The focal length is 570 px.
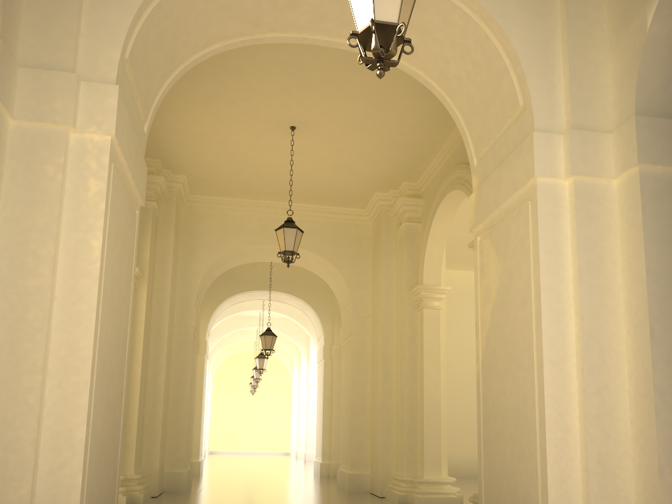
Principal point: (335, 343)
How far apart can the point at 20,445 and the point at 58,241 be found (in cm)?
150

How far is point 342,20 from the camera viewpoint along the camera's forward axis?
608 cm

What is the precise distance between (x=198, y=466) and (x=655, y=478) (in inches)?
551

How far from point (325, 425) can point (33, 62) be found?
14.0m

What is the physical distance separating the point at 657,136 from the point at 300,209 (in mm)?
9450

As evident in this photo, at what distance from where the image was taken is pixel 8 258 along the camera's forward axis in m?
4.16

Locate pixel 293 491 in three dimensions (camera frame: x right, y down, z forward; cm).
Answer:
(-96, 329, 1277)

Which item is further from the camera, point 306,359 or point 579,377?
point 306,359

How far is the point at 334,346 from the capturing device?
17750 mm

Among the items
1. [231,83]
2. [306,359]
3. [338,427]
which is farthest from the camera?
[306,359]

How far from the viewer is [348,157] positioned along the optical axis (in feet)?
36.5

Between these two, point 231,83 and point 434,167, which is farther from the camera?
point 434,167

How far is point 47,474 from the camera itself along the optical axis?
13.4 feet

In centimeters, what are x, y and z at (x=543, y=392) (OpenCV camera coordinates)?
(174, 41, 483)

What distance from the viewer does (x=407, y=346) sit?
1172cm

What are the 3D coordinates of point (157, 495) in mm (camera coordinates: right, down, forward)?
(-3503, 2966, 11256)

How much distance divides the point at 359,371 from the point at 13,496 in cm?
975

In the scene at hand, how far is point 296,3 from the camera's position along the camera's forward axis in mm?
5846

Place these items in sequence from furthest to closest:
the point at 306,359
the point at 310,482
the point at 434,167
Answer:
1. the point at 306,359
2. the point at 310,482
3. the point at 434,167

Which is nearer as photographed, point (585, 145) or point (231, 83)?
point (585, 145)

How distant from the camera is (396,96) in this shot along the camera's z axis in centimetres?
910

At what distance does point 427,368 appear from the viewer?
1135 cm

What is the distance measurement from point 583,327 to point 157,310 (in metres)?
8.99
